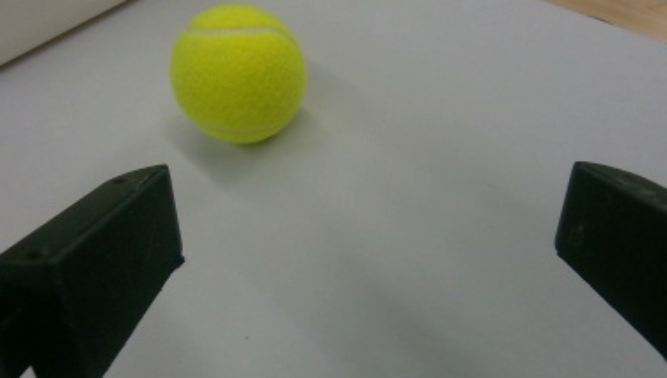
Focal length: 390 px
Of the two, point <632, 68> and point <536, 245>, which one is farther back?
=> My answer is point <632, 68>.
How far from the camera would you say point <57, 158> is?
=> It's roughly 218 millimeters from the lens.
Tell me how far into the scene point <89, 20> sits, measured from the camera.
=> I'd estimate 300 millimeters.
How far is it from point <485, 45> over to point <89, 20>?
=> Estimated: 299 millimeters.
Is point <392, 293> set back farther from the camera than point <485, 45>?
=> No
